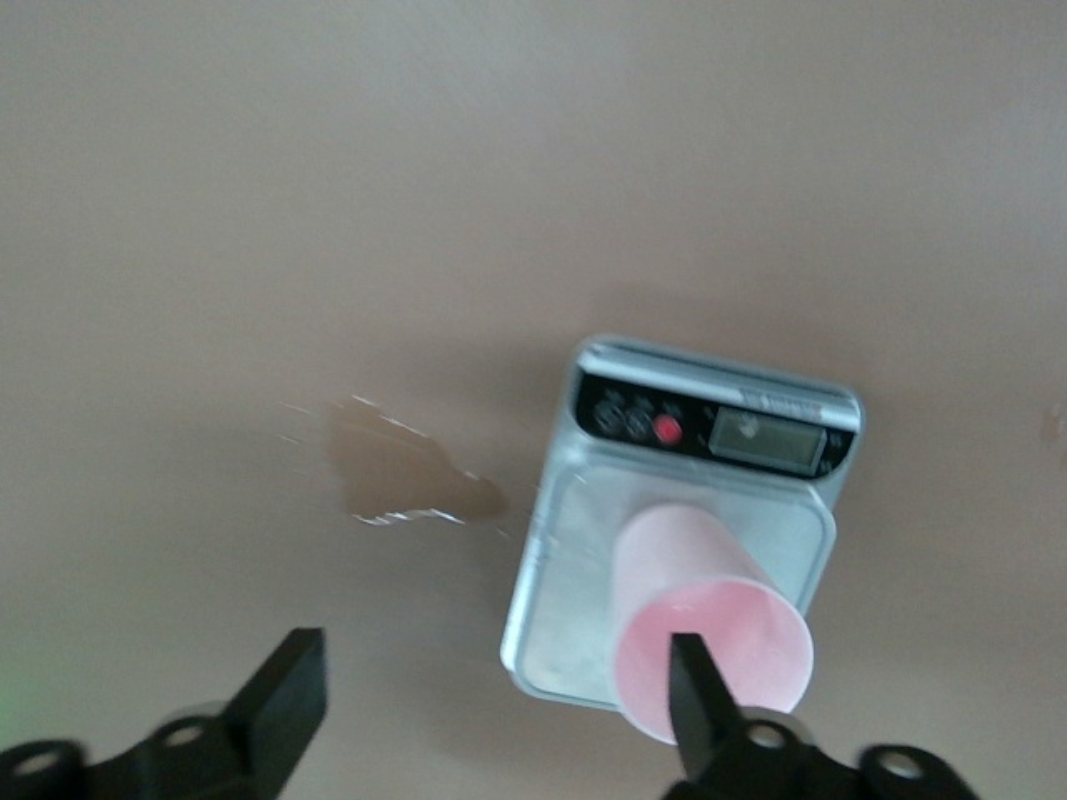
Length of the wet stain in cm? Leave out the unit.
Answer: 8.8
From this vantage point, how far off is the wet stain in cm? Leave out the unit.
Answer: 35.2
